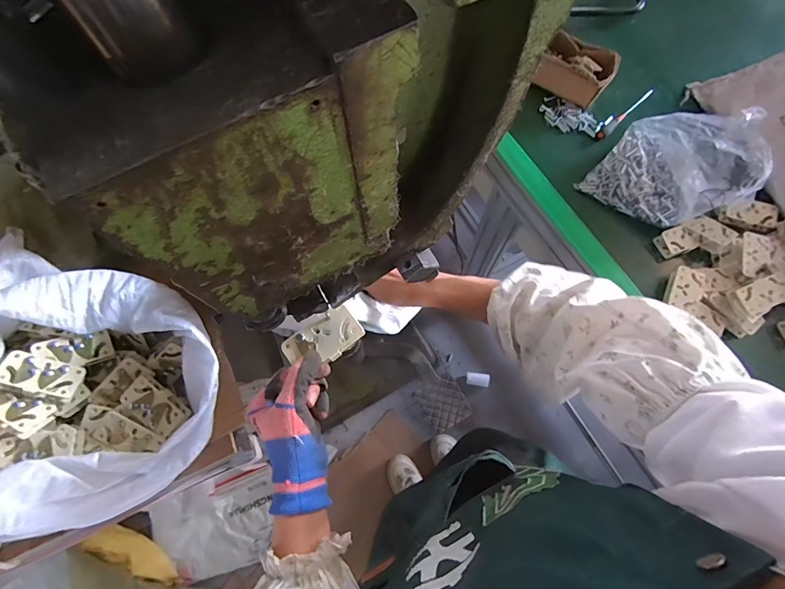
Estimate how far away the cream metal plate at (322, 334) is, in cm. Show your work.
Edges: (289, 363), (352, 316)
Actual size ~ 8.1 cm
Size in pixels = sqrt((352 - 289)**2 + (363 - 316)**2) = 79 px
Focal length ~ 380 px
Distance from the camera = focal length * actual size / size in pixels = 380 * 8.1 / 79 = 39.0 cm
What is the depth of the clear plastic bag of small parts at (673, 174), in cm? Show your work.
Edges: (574, 187), (771, 152)
Actual size ~ 33.4 cm
Size in pixels = sqrt((771 - 574)**2 + (187 - 152)**2) = 200 px
Distance from the camera = focal length * actual size / size in pixels = 380 * 33.4 / 200 = 63.5 cm
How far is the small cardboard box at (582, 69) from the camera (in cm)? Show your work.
Edges: (543, 53), (610, 83)
Actual size ~ 14.4 cm
Size in pixels = sqrt((610 - 543)**2 + (83 - 53)**2) = 73 px
Distance from the camera = focal length * actual size / size in pixels = 380 * 14.4 / 73 = 75.0 cm
